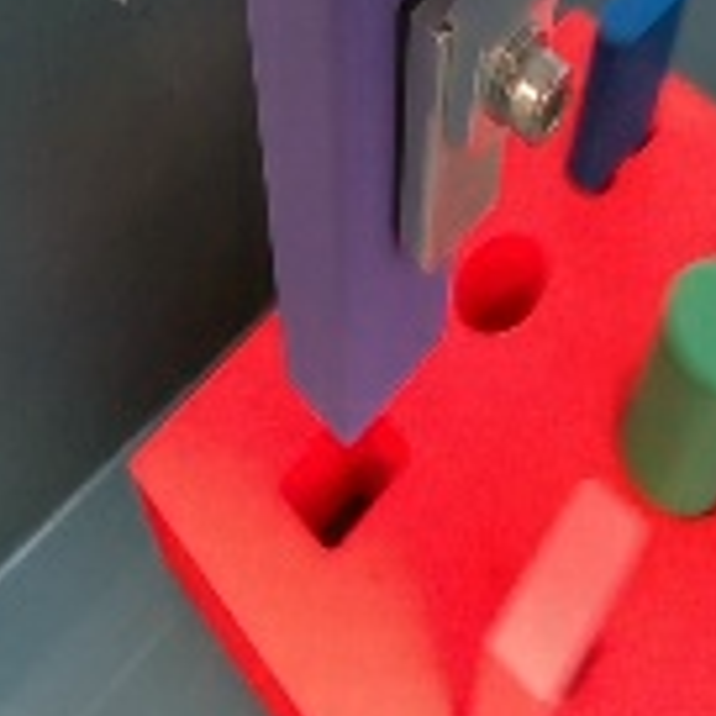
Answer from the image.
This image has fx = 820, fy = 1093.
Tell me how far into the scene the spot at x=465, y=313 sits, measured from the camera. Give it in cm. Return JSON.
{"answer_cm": 29.5}

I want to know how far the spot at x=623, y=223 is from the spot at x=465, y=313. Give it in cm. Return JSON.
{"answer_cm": 6.0}

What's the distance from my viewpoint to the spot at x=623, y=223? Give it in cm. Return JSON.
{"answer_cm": 29.0}

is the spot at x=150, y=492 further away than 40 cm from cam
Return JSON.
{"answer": false}

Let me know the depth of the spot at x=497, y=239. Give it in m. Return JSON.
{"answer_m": 0.288}

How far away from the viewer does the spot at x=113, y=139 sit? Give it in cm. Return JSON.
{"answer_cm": 26.9}

